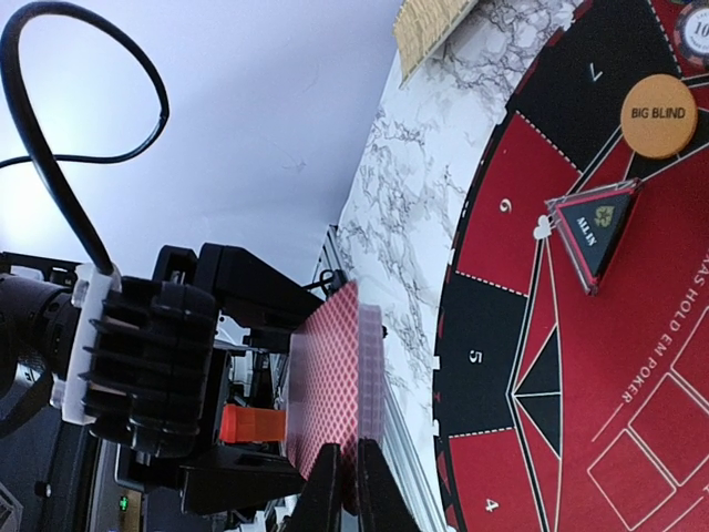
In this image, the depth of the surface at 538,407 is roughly 20.7 cm.
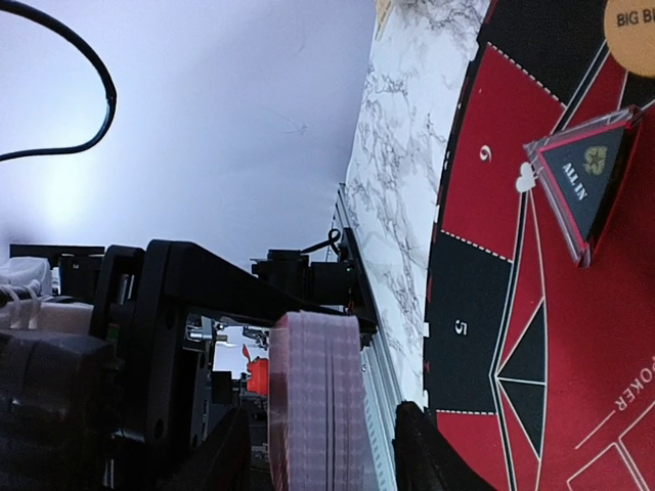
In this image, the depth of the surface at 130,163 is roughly 57.5 cm.
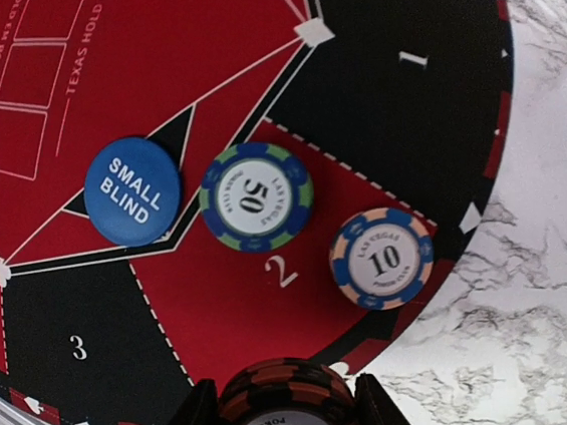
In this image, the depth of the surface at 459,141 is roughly 14.0 cm.
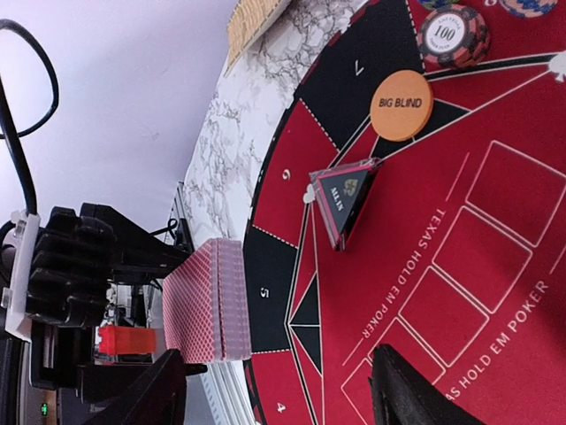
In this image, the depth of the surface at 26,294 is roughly 6.4 cm.
